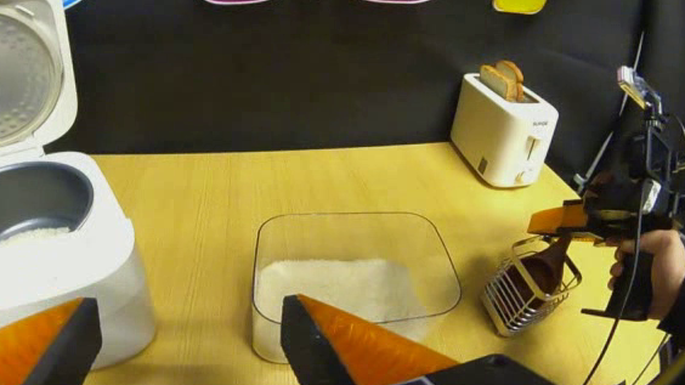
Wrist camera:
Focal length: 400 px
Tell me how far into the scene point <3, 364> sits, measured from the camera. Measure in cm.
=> approx. 6.9 centimeters
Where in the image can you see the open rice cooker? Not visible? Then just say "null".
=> <17, 256>
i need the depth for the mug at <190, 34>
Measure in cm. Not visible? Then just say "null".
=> null
